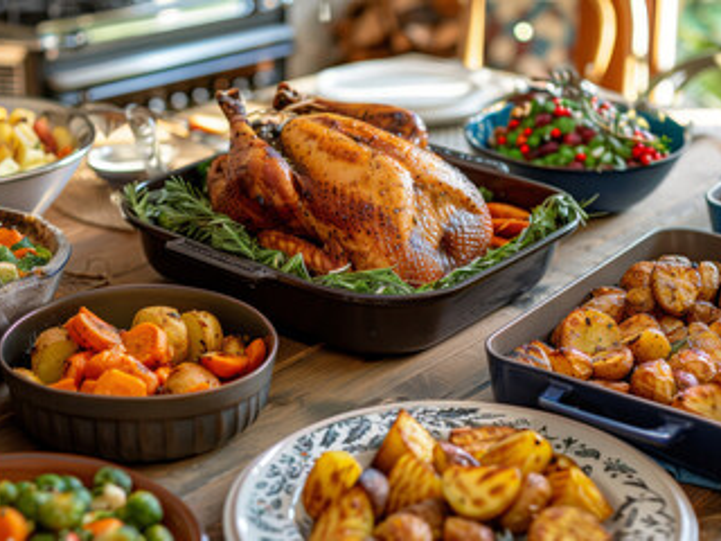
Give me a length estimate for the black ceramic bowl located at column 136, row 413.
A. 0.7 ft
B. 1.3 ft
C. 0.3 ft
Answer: A
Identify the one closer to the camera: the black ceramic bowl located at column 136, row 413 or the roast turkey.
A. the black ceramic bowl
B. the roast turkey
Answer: A
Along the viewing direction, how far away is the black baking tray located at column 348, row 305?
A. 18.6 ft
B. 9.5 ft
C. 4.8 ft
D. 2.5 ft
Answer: C
